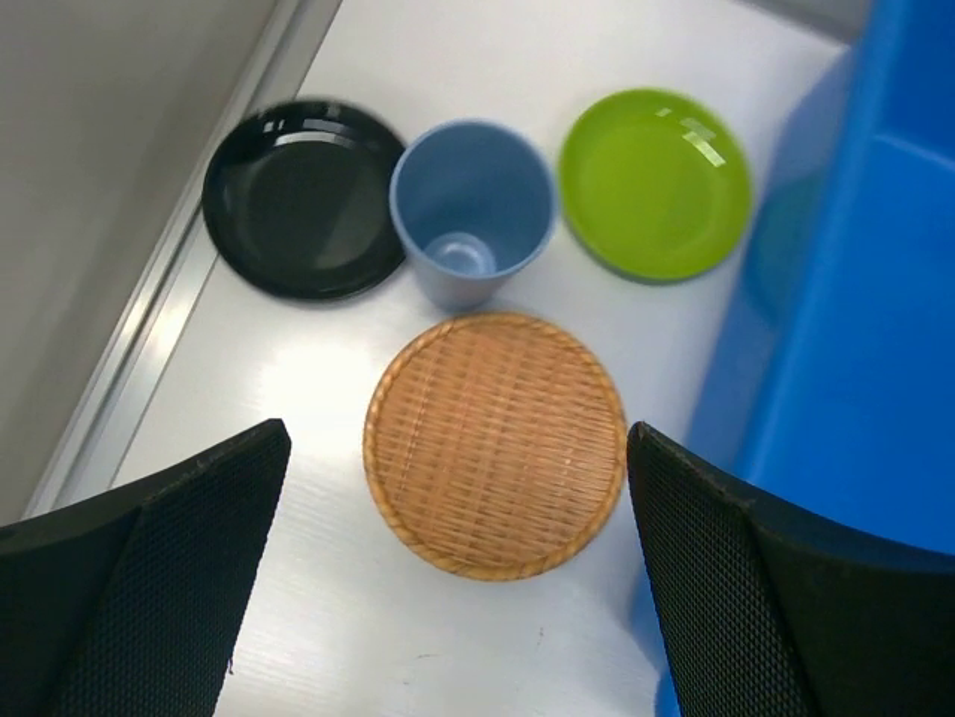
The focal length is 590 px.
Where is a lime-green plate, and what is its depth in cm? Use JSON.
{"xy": [654, 172], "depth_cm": 44.5}
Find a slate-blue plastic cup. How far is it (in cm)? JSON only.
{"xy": [472, 197], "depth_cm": 37.8}
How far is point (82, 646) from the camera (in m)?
0.072
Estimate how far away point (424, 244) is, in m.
0.418
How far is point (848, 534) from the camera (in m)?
0.080
